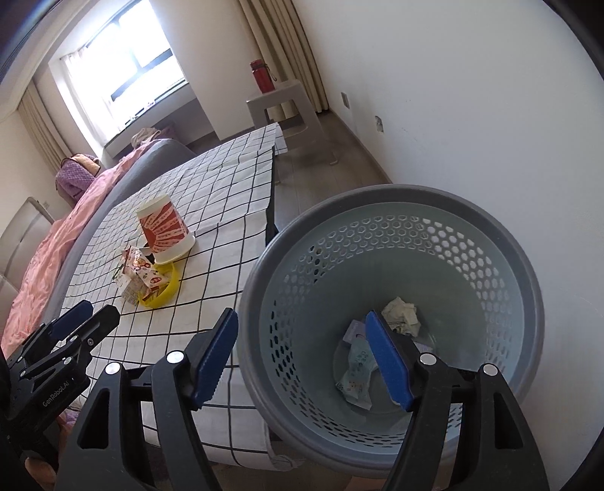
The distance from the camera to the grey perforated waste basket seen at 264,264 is 21 cm.
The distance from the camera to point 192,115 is 203 cm.
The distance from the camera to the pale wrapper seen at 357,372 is 33 cm.
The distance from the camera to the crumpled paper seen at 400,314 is 34 cm.
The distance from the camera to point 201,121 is 211 cm.
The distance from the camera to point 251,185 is 36 cm.
